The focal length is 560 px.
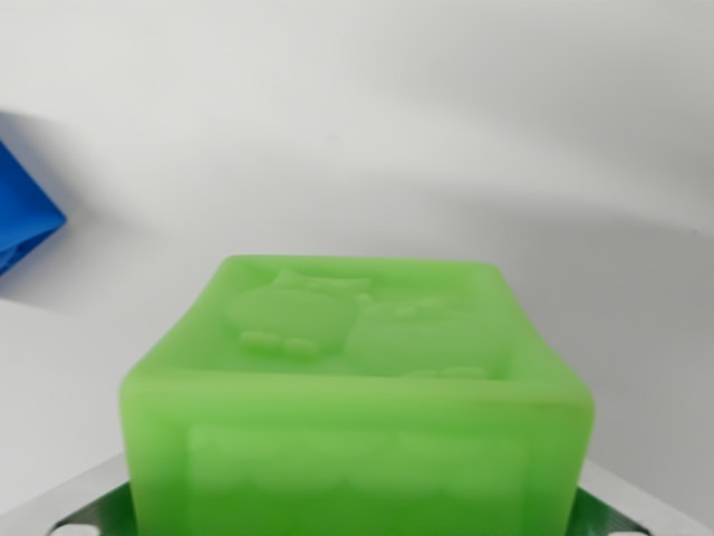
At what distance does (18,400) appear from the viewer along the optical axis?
24.6 centimetres

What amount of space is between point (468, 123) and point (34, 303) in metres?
0.19

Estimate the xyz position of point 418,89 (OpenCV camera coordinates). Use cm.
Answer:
(2.0, -6.6, 20.9)

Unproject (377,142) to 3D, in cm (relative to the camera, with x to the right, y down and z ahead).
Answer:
(0.5, -4.8, 21.4)

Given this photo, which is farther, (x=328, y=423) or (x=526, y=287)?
(x=526, y=287)

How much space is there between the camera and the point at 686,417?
246mm

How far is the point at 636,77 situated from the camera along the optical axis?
0.678ft

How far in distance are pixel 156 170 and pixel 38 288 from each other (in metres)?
0.07

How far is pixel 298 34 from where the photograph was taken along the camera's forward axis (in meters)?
0.20

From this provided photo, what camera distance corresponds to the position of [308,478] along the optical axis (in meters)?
0.08

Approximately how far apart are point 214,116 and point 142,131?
0.03 metres

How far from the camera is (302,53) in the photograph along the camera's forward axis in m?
0.20

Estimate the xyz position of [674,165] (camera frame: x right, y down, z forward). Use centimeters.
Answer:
(11.7, -3.9, 21.6)

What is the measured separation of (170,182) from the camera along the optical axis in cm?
21.9

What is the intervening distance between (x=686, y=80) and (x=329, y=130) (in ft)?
0.43

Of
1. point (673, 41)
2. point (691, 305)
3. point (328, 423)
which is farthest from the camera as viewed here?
point (691, 305)

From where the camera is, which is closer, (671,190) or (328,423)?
(328,423)

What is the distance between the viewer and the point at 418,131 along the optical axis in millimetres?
213

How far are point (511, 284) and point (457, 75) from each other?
0.275 feet

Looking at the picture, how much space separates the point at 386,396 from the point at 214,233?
0.17m

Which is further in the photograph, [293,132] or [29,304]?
[29,304]

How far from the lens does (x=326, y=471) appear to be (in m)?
0.08

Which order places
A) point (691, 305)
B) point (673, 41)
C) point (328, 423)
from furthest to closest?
point (691, 305)
point (673, 41)
point (328, 423)
